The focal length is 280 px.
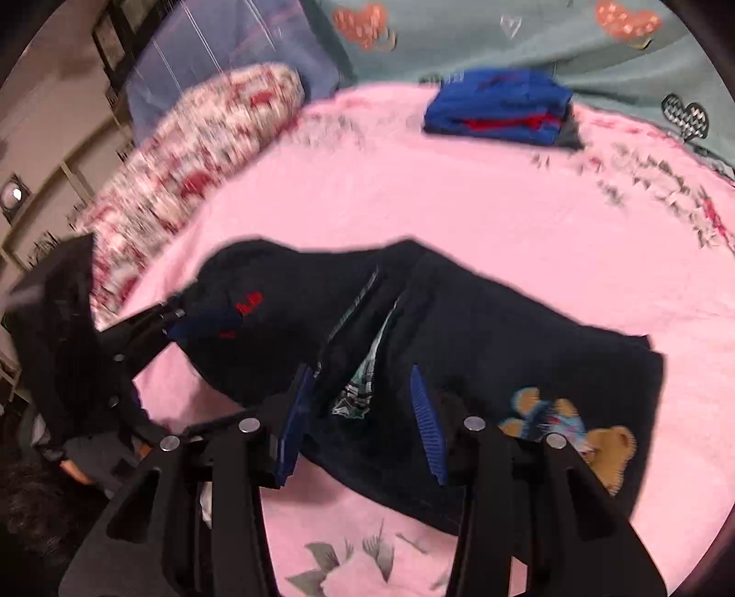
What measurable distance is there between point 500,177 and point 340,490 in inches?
13.58

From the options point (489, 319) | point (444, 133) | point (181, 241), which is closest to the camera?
point (489, 319)

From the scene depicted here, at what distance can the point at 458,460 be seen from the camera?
0.218 ft

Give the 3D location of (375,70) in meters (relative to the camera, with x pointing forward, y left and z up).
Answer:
(0.537, -0.026, 0.579)

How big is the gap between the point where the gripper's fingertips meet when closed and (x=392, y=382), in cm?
4.6

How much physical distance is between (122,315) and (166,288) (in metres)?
0.141

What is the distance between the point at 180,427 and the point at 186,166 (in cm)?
50.6

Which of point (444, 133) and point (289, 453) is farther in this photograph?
point (444, 133)

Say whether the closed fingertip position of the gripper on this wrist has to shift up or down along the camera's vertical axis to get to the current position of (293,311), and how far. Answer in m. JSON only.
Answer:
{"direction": "up", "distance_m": 0.027}

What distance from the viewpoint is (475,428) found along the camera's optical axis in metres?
0.075

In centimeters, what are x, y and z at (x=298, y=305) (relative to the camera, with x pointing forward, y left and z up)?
(22.5, 5.4, -0.4)

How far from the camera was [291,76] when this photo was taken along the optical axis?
53.8 cm

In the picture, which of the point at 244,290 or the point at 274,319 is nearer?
the point at 274,319

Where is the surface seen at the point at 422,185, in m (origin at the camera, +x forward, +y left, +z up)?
(0.316, -0.070, 0.137)

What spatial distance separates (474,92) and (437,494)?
44.4 cm

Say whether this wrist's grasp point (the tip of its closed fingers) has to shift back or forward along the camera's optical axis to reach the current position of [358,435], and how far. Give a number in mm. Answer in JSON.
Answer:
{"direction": "forward", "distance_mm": 30}

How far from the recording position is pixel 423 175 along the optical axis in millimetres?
326

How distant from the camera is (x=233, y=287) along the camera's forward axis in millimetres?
258

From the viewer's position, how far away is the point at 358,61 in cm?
53.3

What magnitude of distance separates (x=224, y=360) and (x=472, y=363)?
0.197 m

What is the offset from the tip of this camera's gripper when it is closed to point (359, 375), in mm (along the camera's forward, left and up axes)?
(50, 5, -13)

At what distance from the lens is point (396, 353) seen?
0.588 feet

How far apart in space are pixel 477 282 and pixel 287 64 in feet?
2.538

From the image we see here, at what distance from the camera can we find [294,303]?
22.7 cm

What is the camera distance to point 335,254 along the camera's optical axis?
0.832 feet

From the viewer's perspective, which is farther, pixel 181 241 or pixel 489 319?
pixel 181 241

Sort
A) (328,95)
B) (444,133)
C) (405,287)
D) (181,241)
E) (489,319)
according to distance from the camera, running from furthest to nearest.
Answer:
(328,95) > (181,241) > (444,133) > (405,287) > (489,319)
